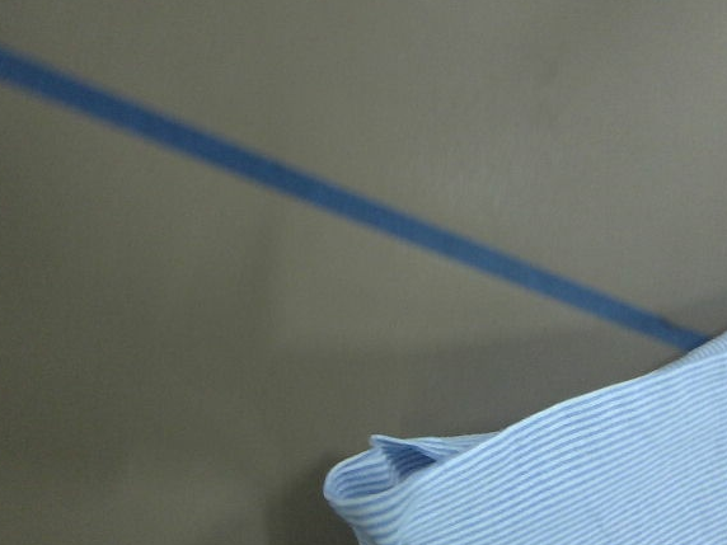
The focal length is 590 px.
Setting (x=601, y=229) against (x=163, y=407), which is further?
(x=601, y=229)

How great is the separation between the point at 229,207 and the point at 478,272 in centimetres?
9.6

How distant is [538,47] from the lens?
0.25m

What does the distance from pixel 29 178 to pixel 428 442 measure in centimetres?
15.3

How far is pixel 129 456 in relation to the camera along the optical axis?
178mm

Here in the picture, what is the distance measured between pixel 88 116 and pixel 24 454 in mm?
106

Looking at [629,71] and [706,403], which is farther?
[629,71]

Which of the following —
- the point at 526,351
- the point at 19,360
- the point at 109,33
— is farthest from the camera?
the point at 526,351

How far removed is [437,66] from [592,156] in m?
0.08

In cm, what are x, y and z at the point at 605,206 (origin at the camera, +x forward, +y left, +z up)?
(25.0, -10.1, 2.8)

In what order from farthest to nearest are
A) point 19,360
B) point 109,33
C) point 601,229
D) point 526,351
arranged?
point 601,229 → point 526,351 → point 109,33 → point 19,360

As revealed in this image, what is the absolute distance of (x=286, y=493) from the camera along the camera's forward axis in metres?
0.19

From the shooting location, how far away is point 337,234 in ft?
0.69

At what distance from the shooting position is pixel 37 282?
177 mm

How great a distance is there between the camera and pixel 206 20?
8.15 inches

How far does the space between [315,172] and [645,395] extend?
15.0 centimetres

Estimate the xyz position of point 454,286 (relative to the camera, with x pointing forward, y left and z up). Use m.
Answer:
(0.222, -0.034, -0.005)

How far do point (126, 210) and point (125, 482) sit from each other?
84 mm

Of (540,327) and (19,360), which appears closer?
(19,360)

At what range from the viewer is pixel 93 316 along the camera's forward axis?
180mm

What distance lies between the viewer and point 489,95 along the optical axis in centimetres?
24.1

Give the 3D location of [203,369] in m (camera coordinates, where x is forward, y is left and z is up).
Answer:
(0.189, 0.051, -0.031)

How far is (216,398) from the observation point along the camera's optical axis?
0.19 metres
